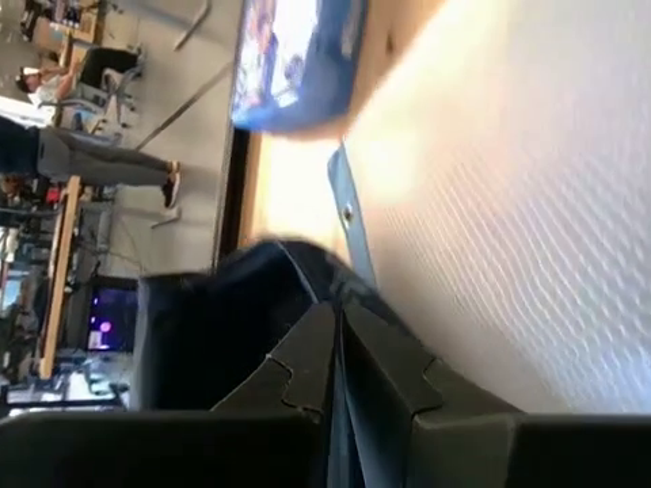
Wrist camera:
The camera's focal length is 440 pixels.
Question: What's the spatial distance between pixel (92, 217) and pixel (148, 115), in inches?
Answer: 43.4 inches

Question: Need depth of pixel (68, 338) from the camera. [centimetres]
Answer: 251.3 centimetres

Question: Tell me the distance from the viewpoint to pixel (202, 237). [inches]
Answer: 98.7 inches

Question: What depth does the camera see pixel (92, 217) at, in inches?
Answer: 132.3 inches

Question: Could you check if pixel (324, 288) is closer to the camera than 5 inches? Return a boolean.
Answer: false

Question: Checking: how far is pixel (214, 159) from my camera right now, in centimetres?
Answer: 253.8 centimetres

